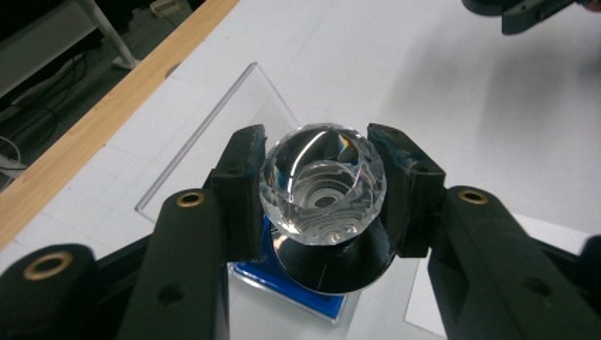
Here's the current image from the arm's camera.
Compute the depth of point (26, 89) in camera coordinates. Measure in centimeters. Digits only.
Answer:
140.4
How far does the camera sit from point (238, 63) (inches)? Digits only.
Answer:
15.4
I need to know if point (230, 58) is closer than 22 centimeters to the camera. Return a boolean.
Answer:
False
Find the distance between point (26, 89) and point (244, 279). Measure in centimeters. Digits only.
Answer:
175.9
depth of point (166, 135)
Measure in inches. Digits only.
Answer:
13.3
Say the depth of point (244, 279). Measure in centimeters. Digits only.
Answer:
22.2
